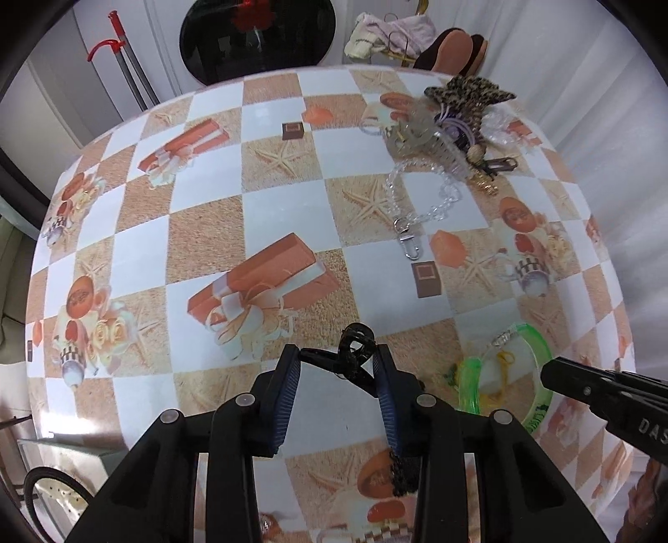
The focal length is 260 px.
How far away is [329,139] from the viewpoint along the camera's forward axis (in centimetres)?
20.8

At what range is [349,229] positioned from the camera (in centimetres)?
18.2

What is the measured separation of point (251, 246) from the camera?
17.3cm

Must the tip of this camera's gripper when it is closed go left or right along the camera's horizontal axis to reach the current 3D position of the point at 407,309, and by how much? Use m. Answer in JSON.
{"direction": "right", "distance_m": 0.047}

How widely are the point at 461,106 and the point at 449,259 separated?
0.193 meters

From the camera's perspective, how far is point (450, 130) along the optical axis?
208 millimetres

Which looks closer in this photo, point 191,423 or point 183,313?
point 191,423

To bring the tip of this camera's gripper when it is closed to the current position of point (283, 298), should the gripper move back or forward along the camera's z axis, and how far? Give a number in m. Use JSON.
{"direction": "forward", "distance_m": 0.033}

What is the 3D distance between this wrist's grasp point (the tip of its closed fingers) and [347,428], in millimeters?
55

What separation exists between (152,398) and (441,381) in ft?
0.665

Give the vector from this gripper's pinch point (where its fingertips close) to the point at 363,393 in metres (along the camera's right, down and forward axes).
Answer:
(0.016, 0.032, 0.019)

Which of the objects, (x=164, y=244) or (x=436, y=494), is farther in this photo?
(x=164, y=244)

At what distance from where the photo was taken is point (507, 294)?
176mm

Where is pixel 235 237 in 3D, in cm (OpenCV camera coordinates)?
(-7.3, -3.5, 17.4)

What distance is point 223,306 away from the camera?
0.159m

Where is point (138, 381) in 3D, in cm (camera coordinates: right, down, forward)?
(-14.5, 7.0, 13.7)

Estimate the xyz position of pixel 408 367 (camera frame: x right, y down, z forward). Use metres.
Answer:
(0.046, 0.053, 0.156)

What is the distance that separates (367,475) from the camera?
13.2 centimetres

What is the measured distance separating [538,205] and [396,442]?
0.286 meters

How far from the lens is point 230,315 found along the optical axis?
0.518ft

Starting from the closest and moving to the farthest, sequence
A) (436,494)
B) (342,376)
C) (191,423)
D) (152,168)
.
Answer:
(436,494), (191,423), (342,376), (152,168)

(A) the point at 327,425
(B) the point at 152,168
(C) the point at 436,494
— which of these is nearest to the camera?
(C) the point at 436,494

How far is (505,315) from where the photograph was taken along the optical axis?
0.560ft

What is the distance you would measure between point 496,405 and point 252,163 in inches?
10.82

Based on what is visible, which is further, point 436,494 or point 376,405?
point 376,405

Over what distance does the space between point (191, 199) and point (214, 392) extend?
152 millimetres

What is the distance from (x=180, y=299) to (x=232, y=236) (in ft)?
0.197
